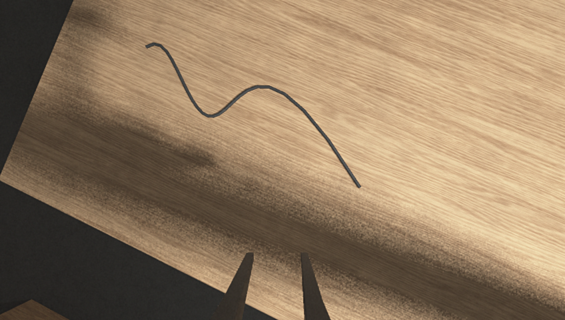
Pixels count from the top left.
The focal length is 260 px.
Operator: How big a vertical shift, in the gripper frame, aims the gripper at the surface at (100, 19) (centimetres)? No need to be exact.
Robot: up 21
Operator: In the tool frame, what's the up-or-down component of the offset to the surface at (252, 66) from the tool axis (centimetres)? No need to be exact.
Robot: up 14
Operator: how far from the surface at (281, 189) are the gripper tips right now
(in centimetres) No need to be exact.
Robot: 19
Operator: Is the surface at (252, 66) left or right of the gripper, and by how much (centimetres)? No need to be exact.
Robot: left 4
Operator: Which way is the surface at (100, 19), left or right of the gripper jaws?
Robot: left
Operator: Still short of the surface at (100, 19) after the jaws advance 19 cm straight ahead? (Y/N)
Robot: Y
Operator: Would a 60 cm advance of the TCP along its approach vector fall short of the surface at (252, 66)? (Y/N)
Robot: N
